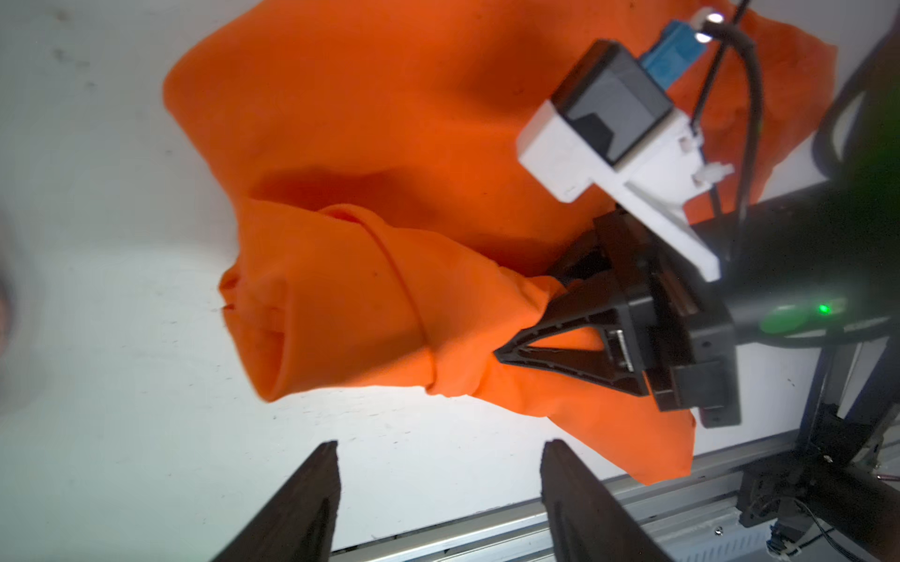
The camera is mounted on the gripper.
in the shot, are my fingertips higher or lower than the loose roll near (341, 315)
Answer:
lower
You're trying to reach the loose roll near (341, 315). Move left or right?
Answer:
left
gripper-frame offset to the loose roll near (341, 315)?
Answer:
3.5 centimeters left; 3.1 centimeters up; 2.5 centimeters forward
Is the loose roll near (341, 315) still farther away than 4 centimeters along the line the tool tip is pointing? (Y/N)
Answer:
N
